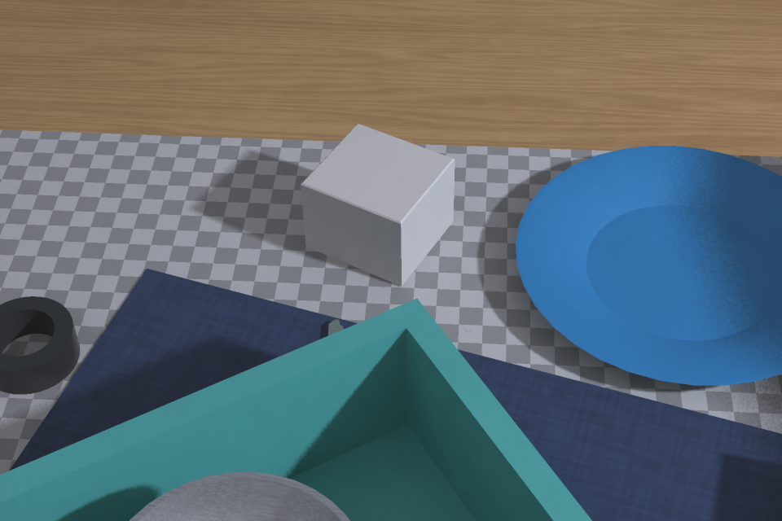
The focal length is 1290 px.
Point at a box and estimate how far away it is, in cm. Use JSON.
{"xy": [379, 203], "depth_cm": 68.5}
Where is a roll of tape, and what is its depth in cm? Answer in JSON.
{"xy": [41, 361], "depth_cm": 65.0}
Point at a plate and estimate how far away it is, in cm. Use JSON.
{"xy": [661, 263], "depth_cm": 71.3}
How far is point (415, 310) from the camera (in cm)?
59.4
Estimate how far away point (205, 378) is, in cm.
66.4
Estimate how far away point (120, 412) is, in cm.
65.0
